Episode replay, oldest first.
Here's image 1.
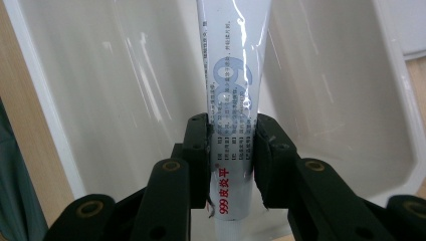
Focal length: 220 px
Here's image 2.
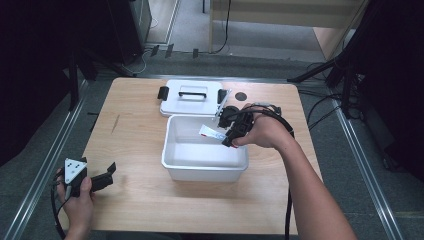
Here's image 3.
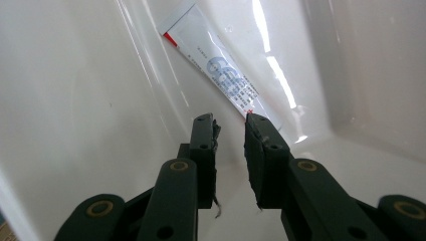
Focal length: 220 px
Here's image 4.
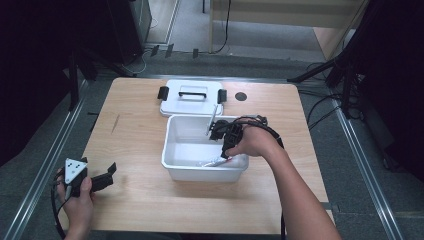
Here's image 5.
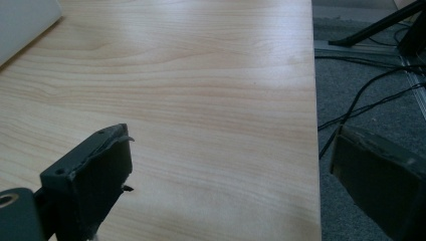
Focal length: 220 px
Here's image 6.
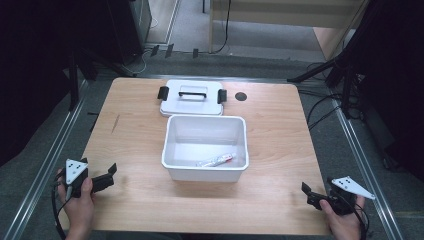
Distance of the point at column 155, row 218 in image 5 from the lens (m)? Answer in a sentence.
The range from the camera to the point at column 155, row 218 in image 5 is 0.115 metres.
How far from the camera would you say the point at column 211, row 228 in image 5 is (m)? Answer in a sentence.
In camera coordinates, the point at column 211, row 228 in image 5 has a depth of 0.110 metres.
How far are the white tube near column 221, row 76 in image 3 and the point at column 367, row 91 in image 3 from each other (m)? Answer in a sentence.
The white tube near column 221, row 76 in image 3 and the point at column 367, row 91 in image 3 are 0.112 metres apart.
